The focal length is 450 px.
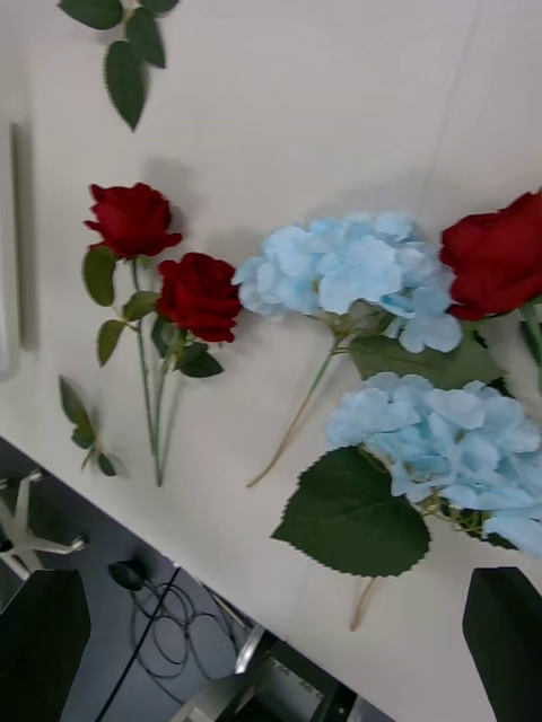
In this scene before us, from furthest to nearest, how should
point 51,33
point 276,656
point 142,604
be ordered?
point 142,604
point 276,656
point 51,33

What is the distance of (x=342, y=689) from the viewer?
619 mm

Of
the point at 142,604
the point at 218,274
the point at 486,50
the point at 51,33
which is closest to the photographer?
the point at 486,50

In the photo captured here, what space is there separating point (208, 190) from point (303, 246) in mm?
162

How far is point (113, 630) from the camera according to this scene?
2158mm

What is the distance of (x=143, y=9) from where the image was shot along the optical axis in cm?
40.1

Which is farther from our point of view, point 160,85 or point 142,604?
point 142,604

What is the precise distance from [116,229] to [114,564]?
1.862m

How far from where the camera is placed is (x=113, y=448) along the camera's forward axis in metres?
0.594

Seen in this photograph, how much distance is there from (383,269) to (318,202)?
0.387ft

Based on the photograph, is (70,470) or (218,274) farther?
(70,470)

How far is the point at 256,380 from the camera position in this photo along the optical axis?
1.448ft

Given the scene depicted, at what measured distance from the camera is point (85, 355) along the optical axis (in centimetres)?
57.8

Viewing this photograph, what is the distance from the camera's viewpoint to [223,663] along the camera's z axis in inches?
68.36

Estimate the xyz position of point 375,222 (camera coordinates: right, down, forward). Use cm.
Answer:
(8.4, -10.7, 33.8)

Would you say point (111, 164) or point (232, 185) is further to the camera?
point (111, 164)

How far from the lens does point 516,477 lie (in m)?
0.254

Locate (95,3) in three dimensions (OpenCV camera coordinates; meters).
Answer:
(-0.157, -0.332, 0.406)

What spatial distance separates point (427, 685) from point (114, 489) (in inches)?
17.13

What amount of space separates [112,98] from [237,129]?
149 millimetres

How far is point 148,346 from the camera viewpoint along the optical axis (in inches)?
20.16

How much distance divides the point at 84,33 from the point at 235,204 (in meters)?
0.256

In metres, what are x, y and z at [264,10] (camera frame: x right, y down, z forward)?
(0.000, -0.281, 0.350)
